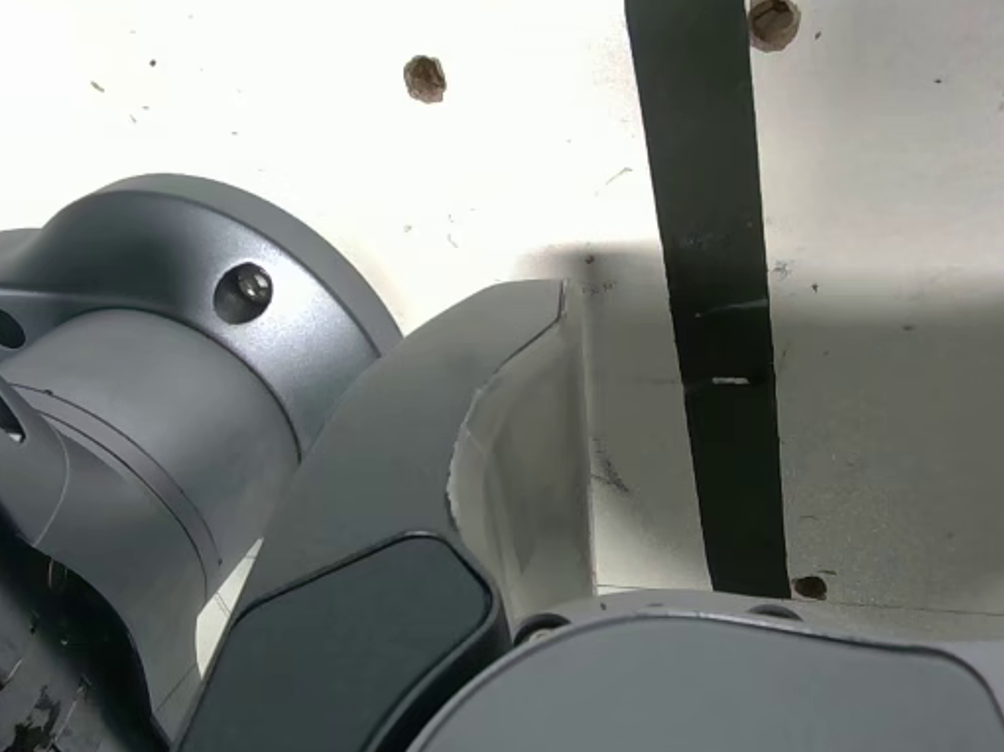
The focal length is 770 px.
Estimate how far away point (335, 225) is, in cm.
17.0
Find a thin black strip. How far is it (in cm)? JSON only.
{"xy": [719, 280], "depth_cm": 15.4}
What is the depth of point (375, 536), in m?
0.075
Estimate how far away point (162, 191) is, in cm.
16.5
